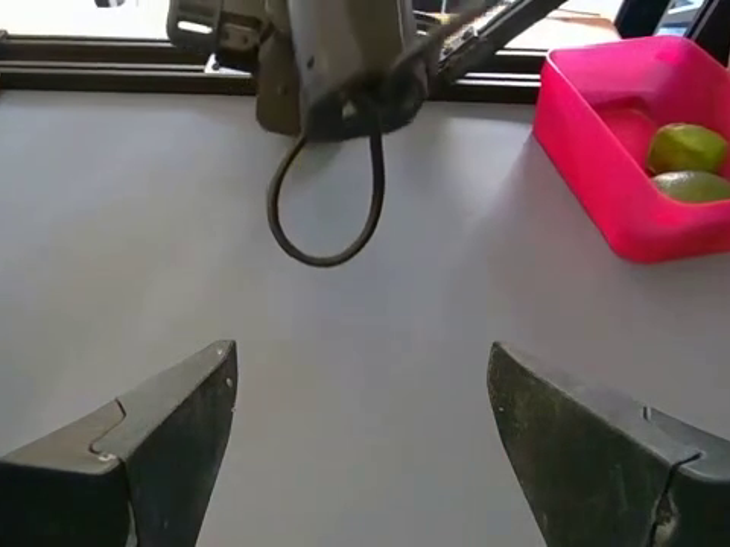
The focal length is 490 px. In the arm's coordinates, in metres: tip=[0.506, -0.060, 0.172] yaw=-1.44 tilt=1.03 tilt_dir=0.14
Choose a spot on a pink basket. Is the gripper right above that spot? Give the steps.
Pink basket: at (589, 114)
Spot straight below the gripper: (351, 538)
Error right in the image ≈ 0.175 m
Error up in the image ≈ 0.251 m
Image right, in the arm's axes = (cos(yaw), sin(yaw)) = (cos(-1.44), sin(-1.44)) = (0.130, -0.991)
Image up, in the arm's axes = (-sin(yaw), cos(yaw)) = (0.991, 0.130)
Move = error right * image right + error up * image up = 0.175 * (0.130, -0.991) + 0.251 * (0.991, 0.130) = (0.271, -0.141) m
New position = tip + move = (0.506, -0.060) + (0.271, -0.141) = (0.777, -0.201) m
Distance to move = sqrt(0.271^2 + (-0.141)^2) = 0.305 m
Lined up (within 0.02 m)? 0.305 >= 0.02, so no
